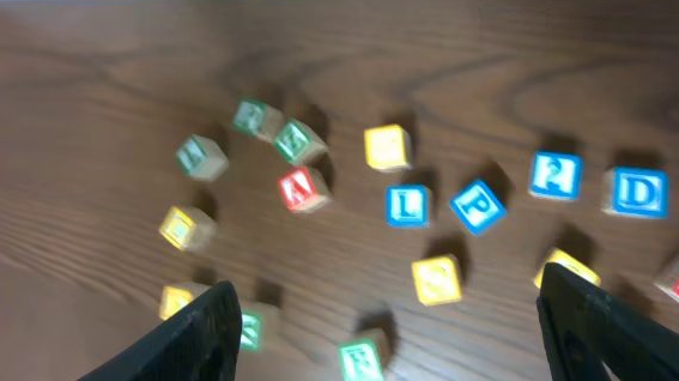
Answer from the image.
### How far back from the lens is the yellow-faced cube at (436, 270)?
approximately 0.287 meters

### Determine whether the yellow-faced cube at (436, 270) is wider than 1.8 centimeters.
yes

